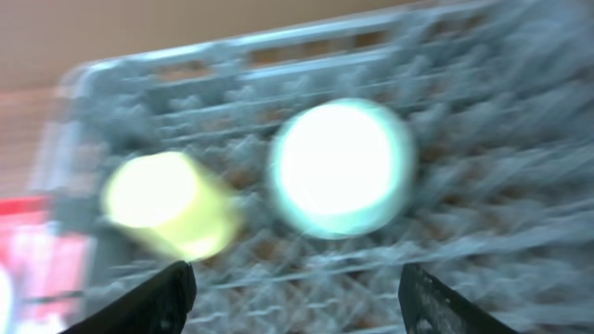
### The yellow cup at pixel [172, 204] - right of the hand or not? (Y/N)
N

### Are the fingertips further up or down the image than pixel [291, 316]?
Up

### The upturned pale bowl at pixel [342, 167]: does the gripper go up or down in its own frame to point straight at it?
Down

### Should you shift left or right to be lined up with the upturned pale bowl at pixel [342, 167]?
Right

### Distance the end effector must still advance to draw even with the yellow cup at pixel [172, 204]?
Approx. 10.5 centimeters

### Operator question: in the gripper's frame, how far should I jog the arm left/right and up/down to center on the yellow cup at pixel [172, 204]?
Left: 8.5 centimeters and down: 3.9 centimeters

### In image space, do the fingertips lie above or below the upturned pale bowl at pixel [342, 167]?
Below

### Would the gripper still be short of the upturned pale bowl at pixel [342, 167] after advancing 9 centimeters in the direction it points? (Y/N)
Y

